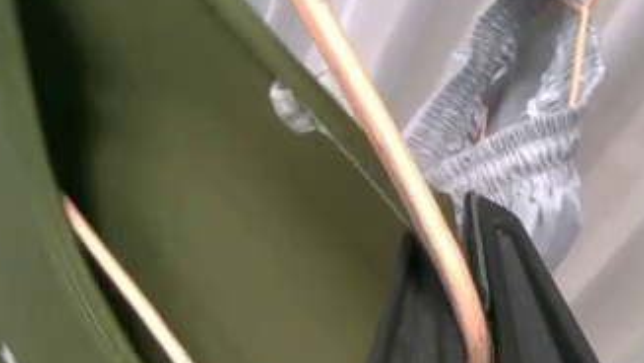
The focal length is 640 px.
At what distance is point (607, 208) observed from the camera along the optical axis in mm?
1119

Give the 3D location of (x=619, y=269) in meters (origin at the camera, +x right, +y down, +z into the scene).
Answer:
(0.552, 0.161, 1.110)

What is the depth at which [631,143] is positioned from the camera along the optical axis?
1.059 m

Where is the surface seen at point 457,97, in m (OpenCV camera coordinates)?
(0.102, -0.063, 0.471)

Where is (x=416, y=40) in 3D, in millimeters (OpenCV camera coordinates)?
(206, -304, 1382)

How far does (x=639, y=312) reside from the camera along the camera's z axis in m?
1.098

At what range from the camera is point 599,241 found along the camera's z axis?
1135 mm

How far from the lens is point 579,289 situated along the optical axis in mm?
1178

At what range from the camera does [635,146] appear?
105.4 centimetres

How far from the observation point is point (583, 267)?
45.98 inches

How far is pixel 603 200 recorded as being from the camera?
3.678 feet

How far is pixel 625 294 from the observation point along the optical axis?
1.115 metres
